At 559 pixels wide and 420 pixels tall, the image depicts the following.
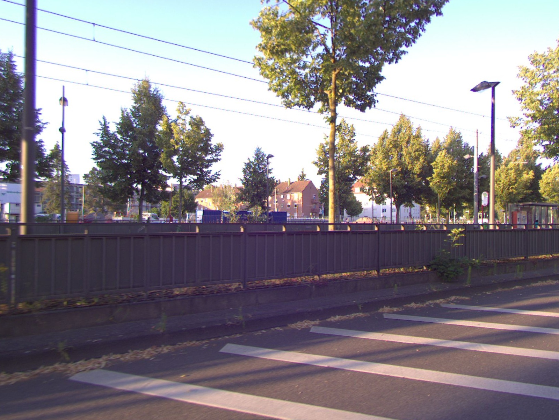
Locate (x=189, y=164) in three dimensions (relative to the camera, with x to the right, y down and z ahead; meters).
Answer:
(-4.23, -2.03, 16.03)

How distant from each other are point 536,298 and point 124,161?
25.6m

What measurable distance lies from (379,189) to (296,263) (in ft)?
120

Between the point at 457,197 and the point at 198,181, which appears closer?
the point at 198,181

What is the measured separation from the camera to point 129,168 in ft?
84.7

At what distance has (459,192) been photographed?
145ft

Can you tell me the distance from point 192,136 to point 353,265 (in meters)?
11.4

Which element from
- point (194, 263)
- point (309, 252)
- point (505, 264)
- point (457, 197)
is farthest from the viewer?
point (457, 197)

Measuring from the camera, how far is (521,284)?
785 cm

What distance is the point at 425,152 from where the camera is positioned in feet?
131

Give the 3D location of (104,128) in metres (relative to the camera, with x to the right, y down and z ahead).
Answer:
(-12.34, -5.50, 24.02)

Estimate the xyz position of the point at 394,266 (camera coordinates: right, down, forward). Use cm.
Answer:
(238, 113, 720)

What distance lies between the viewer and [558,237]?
426 inches

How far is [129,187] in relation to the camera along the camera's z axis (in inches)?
993

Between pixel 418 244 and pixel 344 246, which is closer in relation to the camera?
pixel 344 246

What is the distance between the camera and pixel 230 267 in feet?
16.7

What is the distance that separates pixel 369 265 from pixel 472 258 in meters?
2.38

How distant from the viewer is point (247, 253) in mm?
5234

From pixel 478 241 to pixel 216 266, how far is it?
268 inches

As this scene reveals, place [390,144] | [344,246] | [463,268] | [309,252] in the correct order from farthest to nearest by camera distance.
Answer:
[390,144] > [463,268] > [344,246] > [309,252]

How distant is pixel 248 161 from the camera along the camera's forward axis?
31618mm

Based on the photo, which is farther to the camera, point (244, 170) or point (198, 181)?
point (244, 170)

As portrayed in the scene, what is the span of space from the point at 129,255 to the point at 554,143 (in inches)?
574
